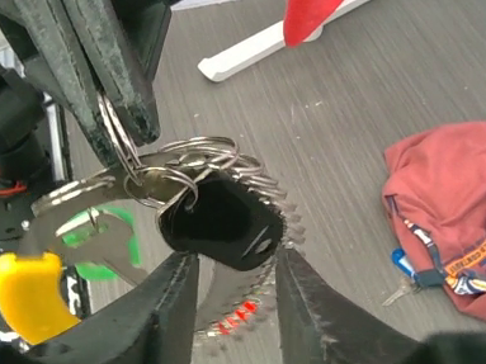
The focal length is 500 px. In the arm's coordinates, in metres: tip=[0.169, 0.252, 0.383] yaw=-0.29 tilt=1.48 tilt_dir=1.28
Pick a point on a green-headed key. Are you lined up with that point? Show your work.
Green-headed key: at (124, 229)
Where the gripper would land if lowered straight down: (235, 258)
Gap right in the image ≈ -0.029 m
Gap up in the image ≈ -0.004 m
Image right, in the arm's axes = (cos(yaw), sin(yaw)) = (cos(-0.29), sin(-0.29)) = (0.958, -0.286)
Image up, in the arm's axes = (-sin(yaw), cos(yaw)) = (0.286, 0.958)
Move = gap right * image right + gap up * image up = -0.029 * (0.958, -0.286) + (-0.004) * (0.286, 0.958) = (-0.029, 0.004) m
Target = tip + move = (0.169, 0.252) + (-0.029, 0.004) = (0.140, 0.256) m
Length of the move = sqrt((-0.029)^2 + 0.004^2) = 0.029 m
Lined up (within 0.02 m)? 0.029 >= 0.02, so no
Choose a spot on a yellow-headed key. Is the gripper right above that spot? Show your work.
Yellow-headed key: at (32, 295)
Where the gripper would land if lowered straight down: (235, 258)
Gap right in the image ≈ -0.056 m
Gap up in the image ≈ -0.015 m
Image right, in the arm's axes = (cos(yaw), sin(yaw)) = (cos(-0.29), sin(-0.29)) = (0.958, -0.286)
Image up, in the arm's axes = (-sin(yaw), cos(yaw)) = (0.286, 0.958)
Move = gap right * image right + gap up * image up = -0.056 * (0.958, -0.286) + (-0.015) * (0.286, 0.958) = (-0.058, 0.002) m
Target = tip + move = (0.169, 0.252) + (-0.058, 0.002) = (0.111, 0.254) m
Length of the move = sqrt((-0.058)^2 + 0.002^2) = 0.058 m
Lined up (within 0.02 m)? 0.058 >= 0.02, so no
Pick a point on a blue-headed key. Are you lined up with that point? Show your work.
Blue-headed key: at (402, 262)
Where the gripper would land if lowered straight down: (235, 258)
Gap right in the image ≈ 0.192 m
Gap up in the image ≈ 0.181 m
Image right, in the arm's axes = (cos(yaw), sin(yaw)) = (cos(-0.29), sin(-0.29)) = (0.958, -0.286)
Image up, in the arm's axes = (-sin(yaw), cos(yaw)) = (0.286, 0.958)
Move = gap right * image right + gap up * image up = 0.192 * (0.958, -0.286) + 0.181 * (0.286, 0.958) = (0.236, 0.118) m
Target = tip + move = (0.169, 0.252) + (0.236, 0.118) = (0.405, 0.370) m
Length of the move = sqrt(0.236^2 + 0.118^2) = 0.264 m
Lined up (within 0.02 m)? 0.264 >= 0.02, so no
